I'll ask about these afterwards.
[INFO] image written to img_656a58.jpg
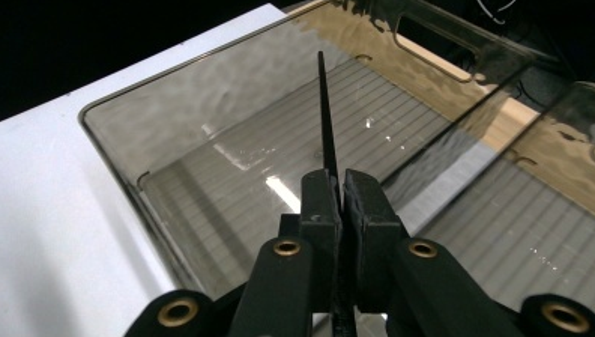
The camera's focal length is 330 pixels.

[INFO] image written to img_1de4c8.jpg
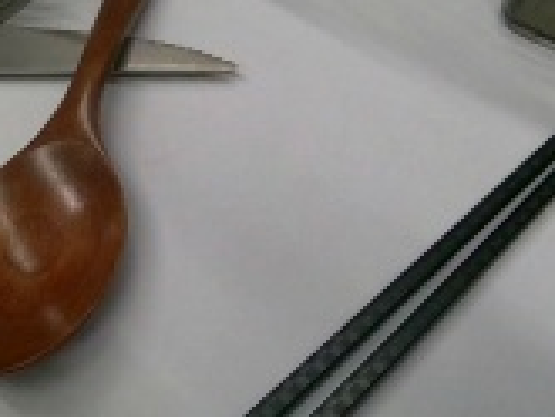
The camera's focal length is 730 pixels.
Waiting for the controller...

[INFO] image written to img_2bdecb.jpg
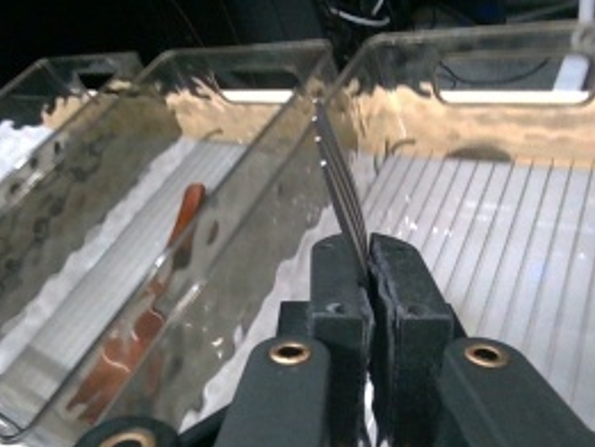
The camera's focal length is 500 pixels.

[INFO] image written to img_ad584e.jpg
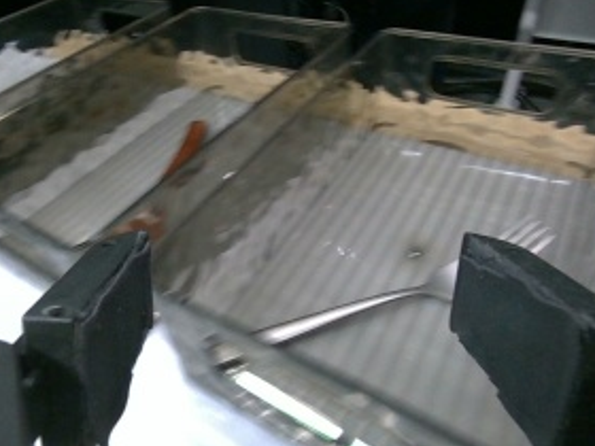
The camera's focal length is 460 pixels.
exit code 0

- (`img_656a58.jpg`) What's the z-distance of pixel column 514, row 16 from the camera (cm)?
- 130.4 centimeters.
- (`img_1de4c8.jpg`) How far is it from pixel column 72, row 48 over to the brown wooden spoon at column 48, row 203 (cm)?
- 6.6 centimeters.
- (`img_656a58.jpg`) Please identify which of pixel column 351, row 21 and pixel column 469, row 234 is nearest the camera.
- Pixel column 469, row 234.
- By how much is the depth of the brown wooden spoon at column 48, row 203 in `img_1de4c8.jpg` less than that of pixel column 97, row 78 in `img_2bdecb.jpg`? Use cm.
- 31.1 centimeters.
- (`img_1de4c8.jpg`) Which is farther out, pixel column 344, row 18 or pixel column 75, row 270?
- Pixel column 344, row 18.
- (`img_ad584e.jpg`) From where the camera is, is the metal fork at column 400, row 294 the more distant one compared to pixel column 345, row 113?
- No.
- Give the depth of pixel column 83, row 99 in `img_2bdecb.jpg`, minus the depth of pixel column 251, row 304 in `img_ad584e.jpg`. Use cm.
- 25.0 centimeters.
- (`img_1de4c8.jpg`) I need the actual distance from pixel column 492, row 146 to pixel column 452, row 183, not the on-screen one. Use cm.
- 1.6 centimeters.
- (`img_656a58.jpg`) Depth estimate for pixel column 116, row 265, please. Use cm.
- 22.3 centimeters.
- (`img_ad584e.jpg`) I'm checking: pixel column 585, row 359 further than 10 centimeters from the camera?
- No.
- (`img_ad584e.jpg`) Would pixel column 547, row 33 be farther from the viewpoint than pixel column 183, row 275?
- Yes.
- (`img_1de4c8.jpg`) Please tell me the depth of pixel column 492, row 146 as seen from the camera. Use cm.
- 19.0 centimeters.
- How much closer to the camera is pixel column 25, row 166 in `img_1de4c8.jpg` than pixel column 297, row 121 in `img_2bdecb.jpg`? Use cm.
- 11.3 centimeters.
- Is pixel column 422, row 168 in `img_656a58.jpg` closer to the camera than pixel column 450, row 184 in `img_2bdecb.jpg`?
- Yes.
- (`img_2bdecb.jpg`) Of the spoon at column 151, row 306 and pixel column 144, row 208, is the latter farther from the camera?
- Yes.
